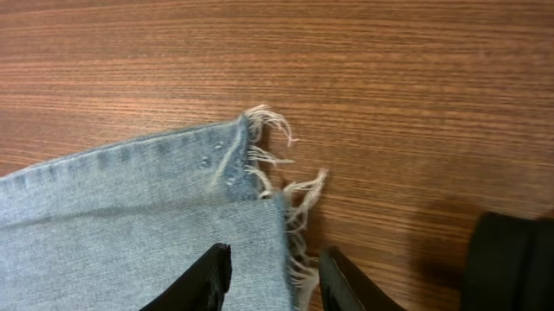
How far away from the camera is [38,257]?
0.171m

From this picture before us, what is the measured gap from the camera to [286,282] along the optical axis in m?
0.129

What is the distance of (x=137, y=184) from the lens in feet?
0.535

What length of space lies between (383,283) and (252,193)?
0.072 meters

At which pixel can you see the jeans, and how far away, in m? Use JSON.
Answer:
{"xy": [130, 225], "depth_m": 0.156}

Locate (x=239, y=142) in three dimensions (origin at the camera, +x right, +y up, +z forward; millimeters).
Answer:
(-18, 6, 147)

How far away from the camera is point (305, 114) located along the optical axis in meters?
0.142

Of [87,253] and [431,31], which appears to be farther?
[87,253]

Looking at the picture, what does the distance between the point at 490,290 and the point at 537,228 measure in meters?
0.025

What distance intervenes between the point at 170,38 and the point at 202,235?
0.400ft

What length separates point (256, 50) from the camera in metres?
0.156

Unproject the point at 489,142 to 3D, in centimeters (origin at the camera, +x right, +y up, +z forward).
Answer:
(9.1, 0.5, 11.7)

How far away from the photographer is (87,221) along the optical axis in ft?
0.537

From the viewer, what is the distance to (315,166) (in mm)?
136

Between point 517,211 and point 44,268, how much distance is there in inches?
9.77

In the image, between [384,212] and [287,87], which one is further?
[287,87]

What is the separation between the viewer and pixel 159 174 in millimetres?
159
